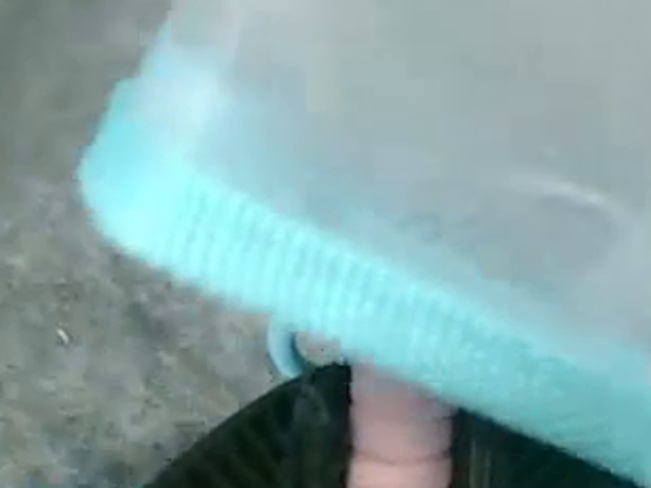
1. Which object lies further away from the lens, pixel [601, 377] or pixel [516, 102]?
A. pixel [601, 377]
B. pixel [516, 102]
B.
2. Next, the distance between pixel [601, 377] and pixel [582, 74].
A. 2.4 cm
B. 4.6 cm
B.
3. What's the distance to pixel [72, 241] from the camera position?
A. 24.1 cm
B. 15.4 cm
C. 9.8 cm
B.
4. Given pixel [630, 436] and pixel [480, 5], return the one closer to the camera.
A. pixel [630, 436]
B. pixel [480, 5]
A.
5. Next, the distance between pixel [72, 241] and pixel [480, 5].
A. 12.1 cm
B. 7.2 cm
B.
